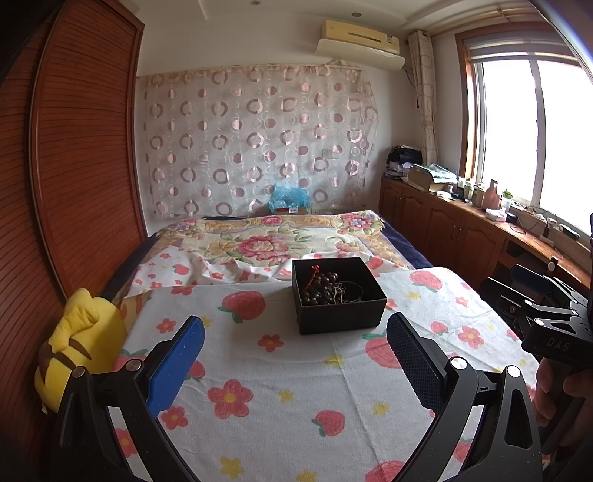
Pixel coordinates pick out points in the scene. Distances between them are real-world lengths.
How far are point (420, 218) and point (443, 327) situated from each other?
163.5 cm

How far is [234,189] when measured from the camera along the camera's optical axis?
203.7 centimetres

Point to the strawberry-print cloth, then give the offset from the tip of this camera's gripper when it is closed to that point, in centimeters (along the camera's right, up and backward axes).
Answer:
(297,389), offset (0.1, -13.1, -10.9)

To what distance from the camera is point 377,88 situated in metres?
1.77

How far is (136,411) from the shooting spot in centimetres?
3.9

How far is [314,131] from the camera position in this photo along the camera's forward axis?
191.5cm

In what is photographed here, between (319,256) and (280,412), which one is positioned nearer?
(280,412)

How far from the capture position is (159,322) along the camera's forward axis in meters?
0.32

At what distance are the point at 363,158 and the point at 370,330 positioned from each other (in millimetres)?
2109

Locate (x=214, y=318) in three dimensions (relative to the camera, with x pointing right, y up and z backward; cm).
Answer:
(-13.4, -10.8, -34.4)

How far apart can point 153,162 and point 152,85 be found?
801 mm

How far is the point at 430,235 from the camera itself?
5.186 ft

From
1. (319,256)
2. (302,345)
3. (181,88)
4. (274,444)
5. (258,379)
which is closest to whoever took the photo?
(274,444)

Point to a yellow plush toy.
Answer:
[74, 348]

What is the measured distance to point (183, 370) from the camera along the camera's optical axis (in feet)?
0.25

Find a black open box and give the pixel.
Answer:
(338,297)

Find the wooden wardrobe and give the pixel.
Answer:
(74, 166)

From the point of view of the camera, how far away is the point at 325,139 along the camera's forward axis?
6.430 feet

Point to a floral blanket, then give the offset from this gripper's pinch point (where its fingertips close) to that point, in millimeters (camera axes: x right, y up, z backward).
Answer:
(267, 241), offset (-159, 92, -1117)

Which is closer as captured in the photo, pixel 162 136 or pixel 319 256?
pixel 319 256

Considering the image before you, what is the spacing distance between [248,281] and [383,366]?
657mm

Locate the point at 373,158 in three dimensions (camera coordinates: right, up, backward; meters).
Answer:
(0.789, 0.961, -2.104)
